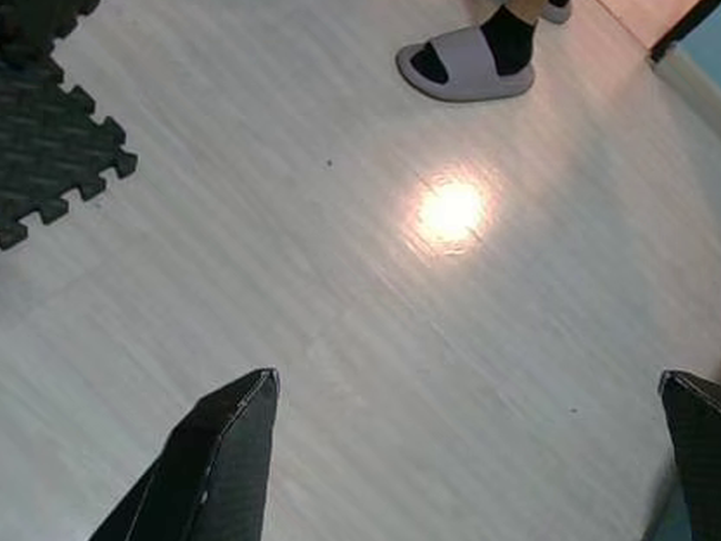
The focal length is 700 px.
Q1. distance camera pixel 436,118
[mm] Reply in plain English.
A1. Estimated at 1155 mm.

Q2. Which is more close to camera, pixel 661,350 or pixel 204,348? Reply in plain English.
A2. pixel 204,348

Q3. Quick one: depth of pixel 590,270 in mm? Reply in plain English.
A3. The depth is 1146 mm.

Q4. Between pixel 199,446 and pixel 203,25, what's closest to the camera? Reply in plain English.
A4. Pixel 199,446 is in front.

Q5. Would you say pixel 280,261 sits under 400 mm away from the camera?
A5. No

